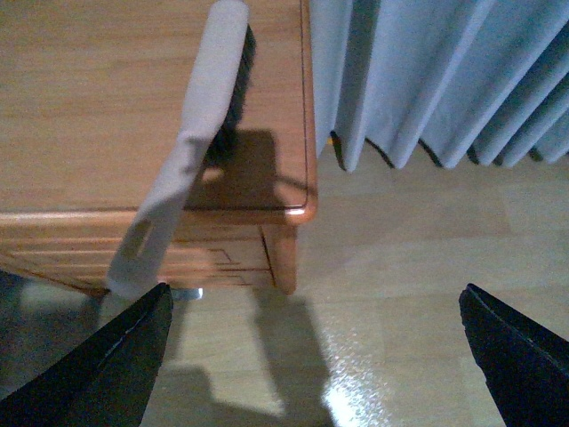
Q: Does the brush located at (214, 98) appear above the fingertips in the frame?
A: Yes.
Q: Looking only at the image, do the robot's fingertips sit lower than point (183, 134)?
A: Yes.
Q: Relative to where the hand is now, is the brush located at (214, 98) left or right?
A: The brush located at (214, 98) is positioned to the gripper's left.
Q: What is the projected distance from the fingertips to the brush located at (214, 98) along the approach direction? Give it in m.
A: Counting only the direction the gripper points, the brush located at (214, 98) is ahead of the jaw tips by 0.207 metres.
